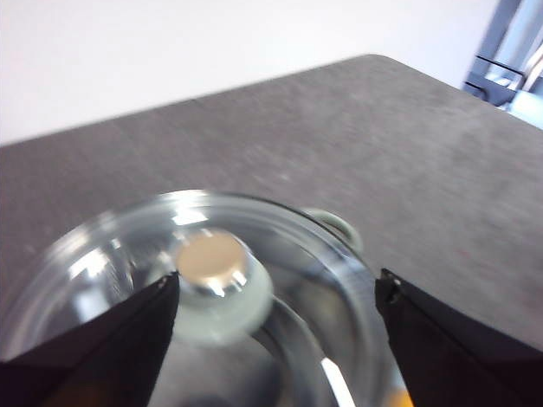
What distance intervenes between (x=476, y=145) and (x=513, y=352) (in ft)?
2.36

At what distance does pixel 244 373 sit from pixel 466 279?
292 millimetres

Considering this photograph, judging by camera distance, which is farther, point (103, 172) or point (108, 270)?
point (103, 172)

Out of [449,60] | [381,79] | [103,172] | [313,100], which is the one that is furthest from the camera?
[449,60]

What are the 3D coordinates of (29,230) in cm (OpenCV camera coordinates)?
(-28.0, 3.2, 46.3)

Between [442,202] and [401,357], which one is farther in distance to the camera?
[442,202]

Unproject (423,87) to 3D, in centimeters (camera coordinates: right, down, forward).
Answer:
(33.6, -25.7, 87.0)

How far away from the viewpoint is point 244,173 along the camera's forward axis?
1.902 ft

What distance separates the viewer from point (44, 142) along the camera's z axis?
589 mm

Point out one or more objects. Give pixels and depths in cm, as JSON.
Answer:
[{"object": "lid", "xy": [107, 256], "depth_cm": 29.8}]

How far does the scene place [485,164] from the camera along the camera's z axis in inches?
26.12

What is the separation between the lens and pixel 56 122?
613 millimetres

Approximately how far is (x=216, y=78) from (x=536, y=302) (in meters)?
0.62

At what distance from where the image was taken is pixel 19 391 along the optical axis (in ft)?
0.20

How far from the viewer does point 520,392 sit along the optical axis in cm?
6.7

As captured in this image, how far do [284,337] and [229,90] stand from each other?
55.5 cm

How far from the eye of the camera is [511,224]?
0.55m

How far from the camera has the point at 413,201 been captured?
1.871ft
